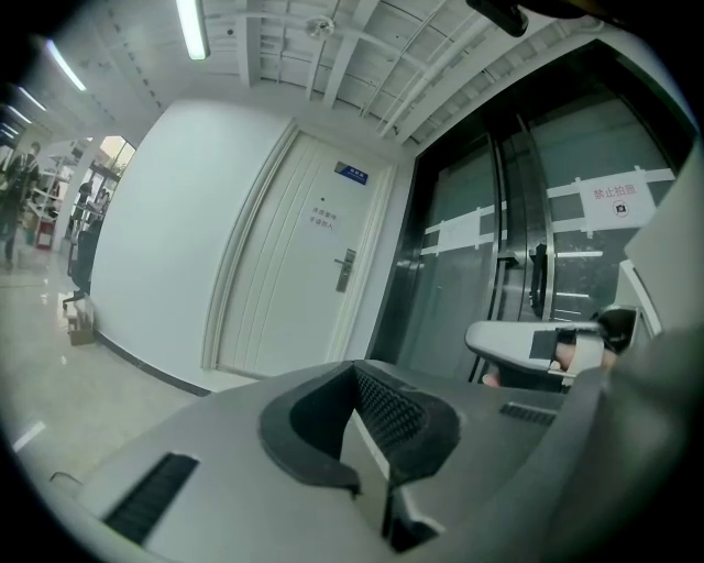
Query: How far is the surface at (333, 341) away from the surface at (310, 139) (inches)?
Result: 68.3 in
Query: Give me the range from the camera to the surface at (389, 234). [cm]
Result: 136.6 cm
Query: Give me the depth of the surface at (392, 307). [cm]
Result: 128.9 cm
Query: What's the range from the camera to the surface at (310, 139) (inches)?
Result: 45.9 in
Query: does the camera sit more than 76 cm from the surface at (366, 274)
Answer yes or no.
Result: yes
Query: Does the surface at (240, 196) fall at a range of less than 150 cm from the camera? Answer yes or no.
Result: yes
